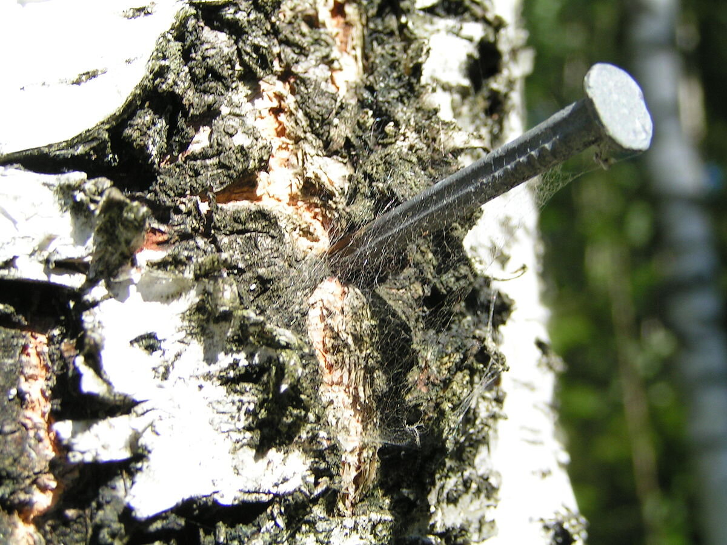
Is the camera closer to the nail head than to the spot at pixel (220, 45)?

Yes

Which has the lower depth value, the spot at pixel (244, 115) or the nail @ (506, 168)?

The nail @ (506, 168)

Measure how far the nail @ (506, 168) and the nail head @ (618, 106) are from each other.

1.5 centimetres

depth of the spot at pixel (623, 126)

10.6 centimetres

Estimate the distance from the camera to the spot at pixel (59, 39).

12.8 centimetres

